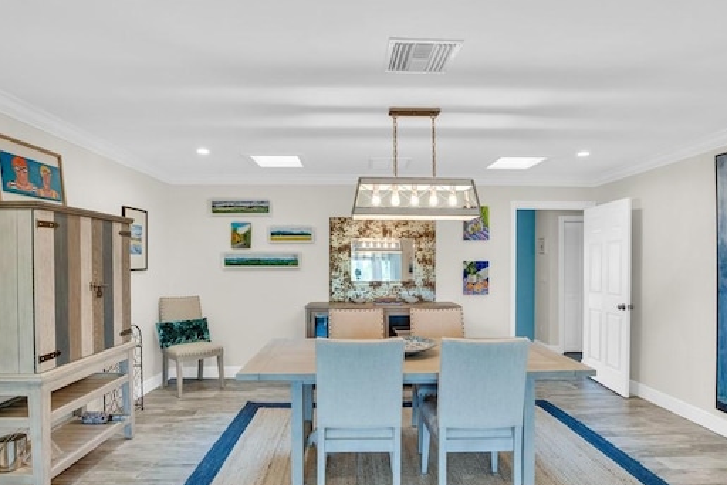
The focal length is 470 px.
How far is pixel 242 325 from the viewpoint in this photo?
535cm

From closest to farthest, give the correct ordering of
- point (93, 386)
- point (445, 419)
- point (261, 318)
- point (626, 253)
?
1. point (445, 419)
2. point (93, 386)
3. point (626, 253)
4. point (261, 318)

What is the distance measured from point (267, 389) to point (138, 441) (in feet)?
5.20

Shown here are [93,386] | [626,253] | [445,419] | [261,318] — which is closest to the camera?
[445,419]

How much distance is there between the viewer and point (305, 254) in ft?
17.7

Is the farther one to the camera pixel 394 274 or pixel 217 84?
pixel 394 274

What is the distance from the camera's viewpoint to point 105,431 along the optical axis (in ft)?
10.3

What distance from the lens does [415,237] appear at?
17.8 feet

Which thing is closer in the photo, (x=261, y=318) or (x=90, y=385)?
(x=90, y=385)

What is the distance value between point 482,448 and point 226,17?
7.97 ft

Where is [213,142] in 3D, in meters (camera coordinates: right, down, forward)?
(-1.24, -0.82, 3.88)

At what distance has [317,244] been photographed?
5394 mm

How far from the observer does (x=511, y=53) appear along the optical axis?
2199 mm

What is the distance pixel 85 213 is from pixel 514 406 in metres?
2.80

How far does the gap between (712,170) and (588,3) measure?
2.80m

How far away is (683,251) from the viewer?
158 inches

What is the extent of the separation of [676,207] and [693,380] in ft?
4.90

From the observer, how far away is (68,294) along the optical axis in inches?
108

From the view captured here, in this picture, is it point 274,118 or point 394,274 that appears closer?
point 274,118

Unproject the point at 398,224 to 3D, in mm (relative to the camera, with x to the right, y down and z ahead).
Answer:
(402, -199, 5408)

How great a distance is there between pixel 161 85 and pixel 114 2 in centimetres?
86

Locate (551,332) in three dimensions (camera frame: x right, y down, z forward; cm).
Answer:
(270, 130, 664)

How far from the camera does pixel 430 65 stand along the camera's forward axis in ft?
7.64
